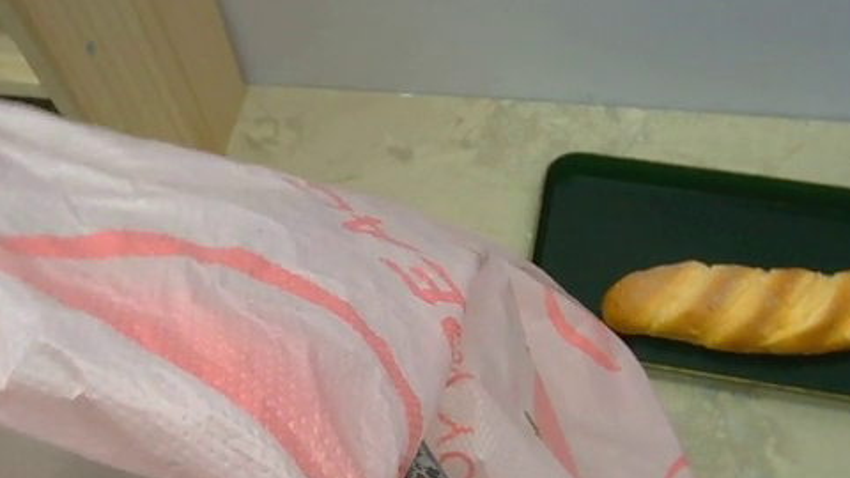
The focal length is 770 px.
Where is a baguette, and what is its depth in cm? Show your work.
Location: (732, 308)
Endpoints: (763, 353), (766, 270)
Apparent size = √((766 - 763)² + (353 - 270)²) = 83 px
Real size ≈ 5.9 cm
Distance from the camera = focal length · real size / apparent size = 770 · 5.9 / 83 = 54.7 cm
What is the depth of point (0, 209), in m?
0.110
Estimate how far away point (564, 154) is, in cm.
62.4
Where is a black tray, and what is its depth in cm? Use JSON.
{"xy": [638, 215], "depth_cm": 61.5}
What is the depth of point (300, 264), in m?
0.118
